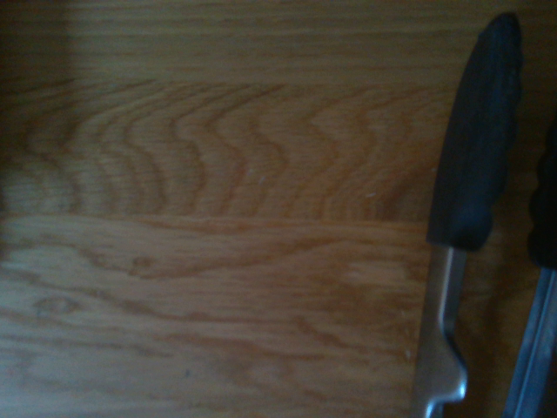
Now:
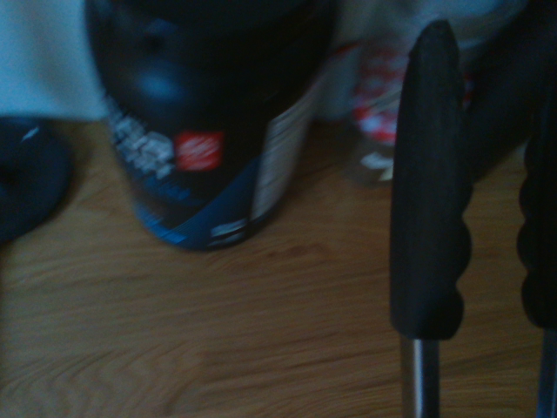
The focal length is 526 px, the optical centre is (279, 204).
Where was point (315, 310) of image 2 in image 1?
out of view
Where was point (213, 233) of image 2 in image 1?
out of view
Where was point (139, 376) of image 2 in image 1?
[297, 156]
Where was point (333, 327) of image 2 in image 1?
out of view
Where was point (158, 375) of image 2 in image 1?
[333, 159]
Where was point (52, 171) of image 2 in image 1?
out of view
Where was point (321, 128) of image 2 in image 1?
out of view
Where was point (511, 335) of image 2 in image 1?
out of view
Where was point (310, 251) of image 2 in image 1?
out of view
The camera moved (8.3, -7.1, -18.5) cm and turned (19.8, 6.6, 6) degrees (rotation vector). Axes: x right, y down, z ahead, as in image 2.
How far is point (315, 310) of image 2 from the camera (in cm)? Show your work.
In image 1: out of view, so can't triangulate
Depth by eye ≈ 39.5 cm
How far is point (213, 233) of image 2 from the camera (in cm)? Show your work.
In image 1: out of view, so can't triangulate
Depth by eye ≈ 37.0 cm
